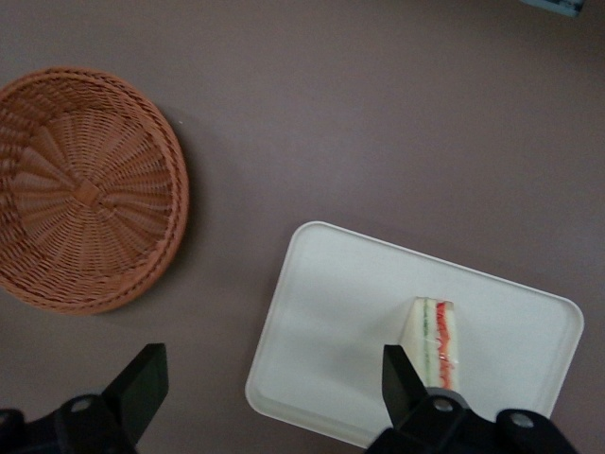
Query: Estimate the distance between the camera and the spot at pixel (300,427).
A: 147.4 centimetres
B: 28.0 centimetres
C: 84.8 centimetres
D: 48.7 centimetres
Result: D
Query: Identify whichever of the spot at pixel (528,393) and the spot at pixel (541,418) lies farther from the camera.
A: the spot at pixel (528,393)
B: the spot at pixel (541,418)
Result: A
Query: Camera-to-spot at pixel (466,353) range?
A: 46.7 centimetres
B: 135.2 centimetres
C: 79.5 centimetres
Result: A
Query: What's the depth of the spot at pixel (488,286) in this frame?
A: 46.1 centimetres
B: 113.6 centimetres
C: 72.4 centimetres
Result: A
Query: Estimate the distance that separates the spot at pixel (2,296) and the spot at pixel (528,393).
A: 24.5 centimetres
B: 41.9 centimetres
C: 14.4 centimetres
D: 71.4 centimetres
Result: D
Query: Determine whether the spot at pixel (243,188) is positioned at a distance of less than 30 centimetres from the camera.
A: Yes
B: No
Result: B
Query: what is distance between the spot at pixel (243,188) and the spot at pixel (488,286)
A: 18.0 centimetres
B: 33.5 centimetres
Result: B
